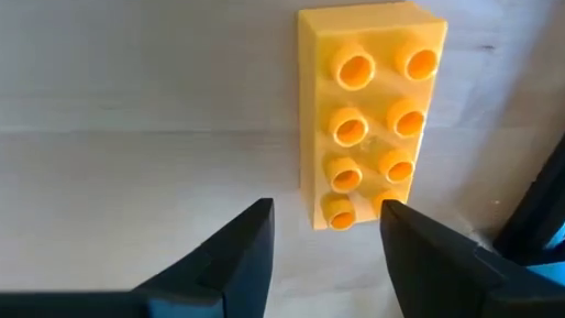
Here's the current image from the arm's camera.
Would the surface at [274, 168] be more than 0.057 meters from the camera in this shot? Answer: Yep
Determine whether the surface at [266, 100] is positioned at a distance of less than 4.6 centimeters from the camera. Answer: Nope
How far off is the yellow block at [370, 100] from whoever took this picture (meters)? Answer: About 0.093 meters
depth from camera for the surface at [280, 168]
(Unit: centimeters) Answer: About 12.6 centimeters
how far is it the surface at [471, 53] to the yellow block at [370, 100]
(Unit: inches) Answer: About 1.8 inches
